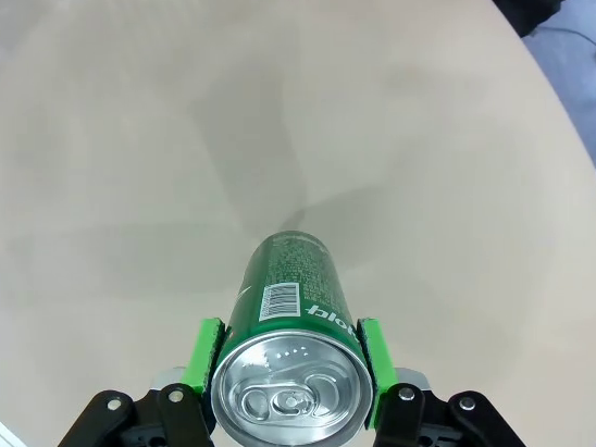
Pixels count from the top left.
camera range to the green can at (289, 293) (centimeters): 13
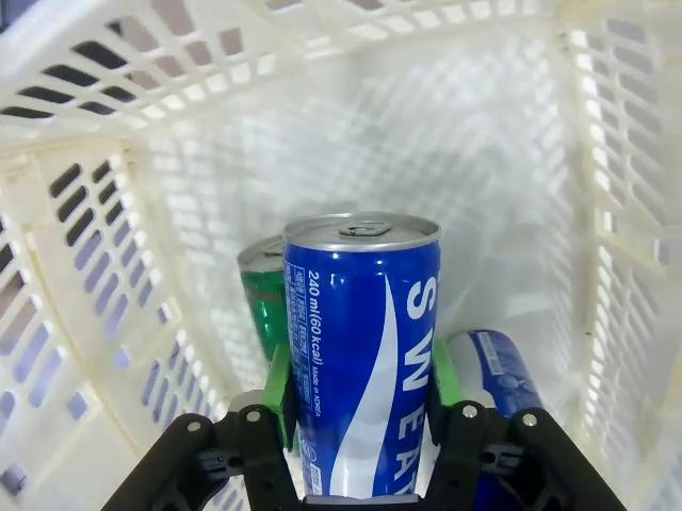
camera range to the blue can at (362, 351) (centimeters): 11
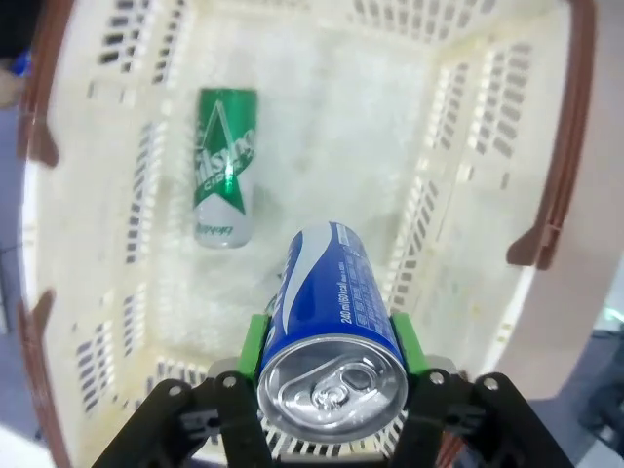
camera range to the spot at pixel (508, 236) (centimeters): 16
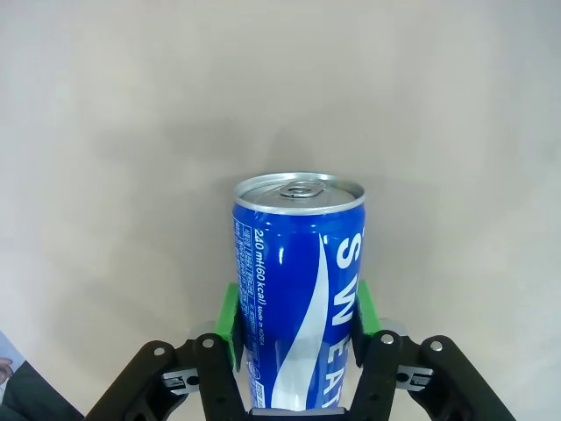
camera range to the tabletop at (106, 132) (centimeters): 14
